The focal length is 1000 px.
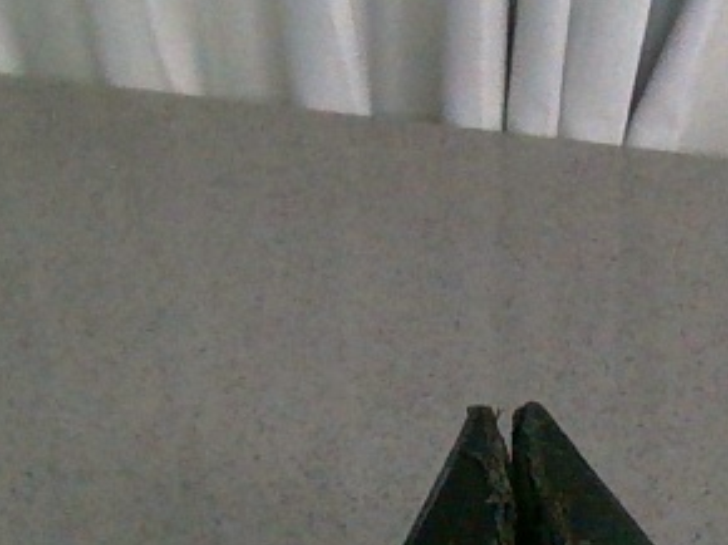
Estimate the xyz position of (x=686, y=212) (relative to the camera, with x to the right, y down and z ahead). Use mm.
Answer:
(176, -33, 535)

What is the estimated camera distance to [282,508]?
393 mm

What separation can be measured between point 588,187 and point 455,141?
9.1 cm

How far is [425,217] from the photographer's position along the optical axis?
546mm

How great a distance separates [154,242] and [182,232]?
1.6 cm

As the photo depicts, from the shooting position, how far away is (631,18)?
52.0cm

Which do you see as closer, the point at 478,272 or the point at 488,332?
the point at 488,332

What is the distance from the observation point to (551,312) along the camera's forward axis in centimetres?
47.6

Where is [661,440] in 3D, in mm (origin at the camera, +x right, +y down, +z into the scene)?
(122, 69, 407)

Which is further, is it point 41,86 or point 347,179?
point 41,86

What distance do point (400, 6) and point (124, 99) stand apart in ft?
0.69

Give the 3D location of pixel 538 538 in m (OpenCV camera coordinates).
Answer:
(0.014, 0.022, 0.082)

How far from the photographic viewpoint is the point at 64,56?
27.72 inches

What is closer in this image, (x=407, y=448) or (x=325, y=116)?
(x=407, y=448)

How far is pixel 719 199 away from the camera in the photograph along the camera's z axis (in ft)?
1.78

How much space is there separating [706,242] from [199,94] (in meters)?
0.35

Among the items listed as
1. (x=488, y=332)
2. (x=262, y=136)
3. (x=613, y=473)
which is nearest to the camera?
(x=613, y=473)

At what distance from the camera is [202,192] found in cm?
58.1

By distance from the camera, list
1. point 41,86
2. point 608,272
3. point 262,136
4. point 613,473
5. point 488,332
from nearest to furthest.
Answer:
point 613,473 < point 488,332 < point 608,272 < point 262,136 < point 41,86

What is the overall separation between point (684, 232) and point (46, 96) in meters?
0.43

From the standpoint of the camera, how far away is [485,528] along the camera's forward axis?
8.0 centimetres

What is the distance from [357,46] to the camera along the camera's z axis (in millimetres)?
611

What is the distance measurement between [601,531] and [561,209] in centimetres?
47.7
